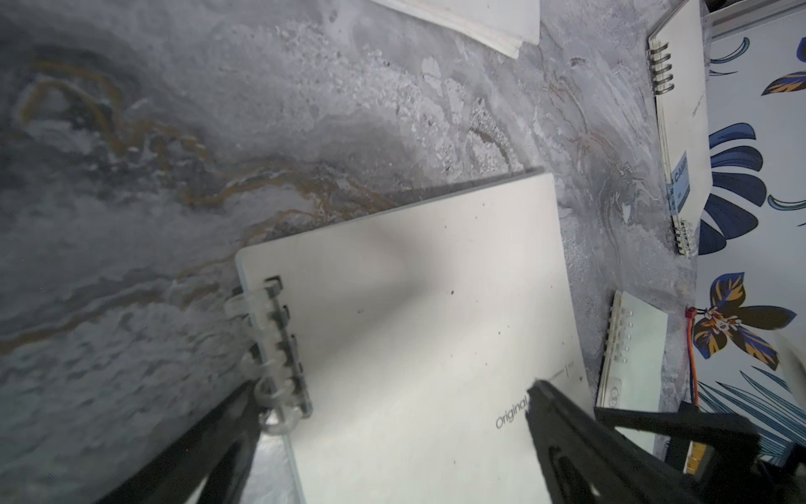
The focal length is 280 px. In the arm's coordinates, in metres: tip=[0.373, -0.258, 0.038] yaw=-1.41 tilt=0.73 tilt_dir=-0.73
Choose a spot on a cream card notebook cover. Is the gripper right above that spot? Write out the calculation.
Cream card notebook cover: pixel (426, 295)
Going straight down, the gripper lands at: (361, 366)
Gap right in the picture: about 0.034 m
Gap up in the picture: about 0.024 m
Picture right, in the arm's axes = (cos(yaw), sin(yaw)) = (cos(-1.41), sin(-1.41)) = (0.160, -0.987)
Picture up, in the arm's axes = (-sin(yaw), cos(yaw)) = (0.987, 0.160)
Move = gap right * picture right + gap up * picture up = 0.034 * (0.160, -0.987) + 0.024 * (0.987, 0.160) = (0.029, -0.030) m
Target = tip + move = (0.373, -0.258) + (0.029, -0.030) = (0.402, -0.288) m
Distance to move = sqrt(0.029^2 + (-0.030)^2) = 0.042 m
Lined up (within 0.02 m)? 0.042 >= 0.02, so no
